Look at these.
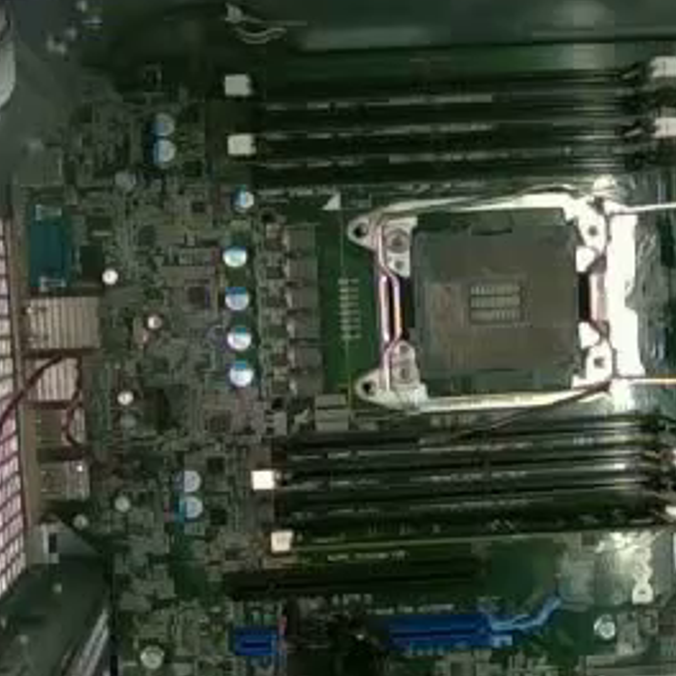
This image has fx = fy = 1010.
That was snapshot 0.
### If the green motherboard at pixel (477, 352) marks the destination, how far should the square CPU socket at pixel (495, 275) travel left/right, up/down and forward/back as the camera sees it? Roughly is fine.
1 centimeter left; 3 centimeters down; 0 centimeters forward

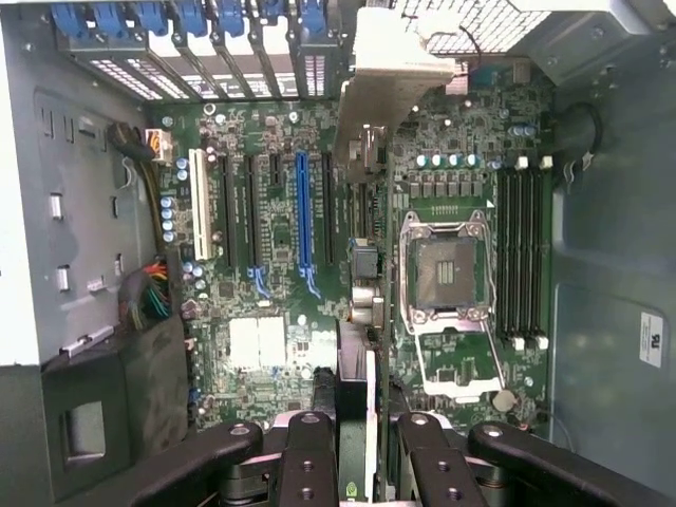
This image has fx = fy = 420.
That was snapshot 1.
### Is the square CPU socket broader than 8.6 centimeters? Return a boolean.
false

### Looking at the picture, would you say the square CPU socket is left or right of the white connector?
right

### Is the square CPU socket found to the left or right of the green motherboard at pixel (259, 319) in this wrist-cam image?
right

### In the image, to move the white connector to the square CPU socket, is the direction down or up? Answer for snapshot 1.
down

